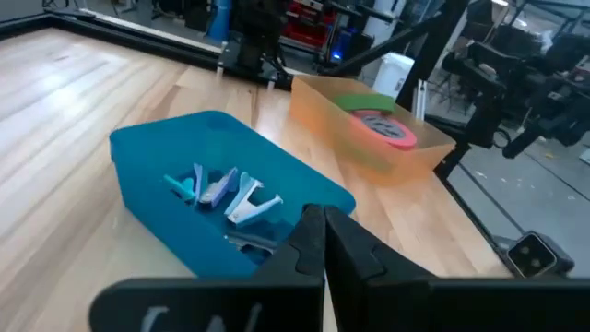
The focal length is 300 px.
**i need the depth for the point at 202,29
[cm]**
191.2 centimeters, roughly.

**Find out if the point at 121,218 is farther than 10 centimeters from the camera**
Yes.

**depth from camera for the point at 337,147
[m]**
Roughly 0.474 meters from the viewpoint.

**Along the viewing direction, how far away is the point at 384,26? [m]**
Around 3.396 meters.

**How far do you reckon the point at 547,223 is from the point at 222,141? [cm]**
Straight line: 301.5 centimeters.

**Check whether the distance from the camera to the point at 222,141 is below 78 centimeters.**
Yes.

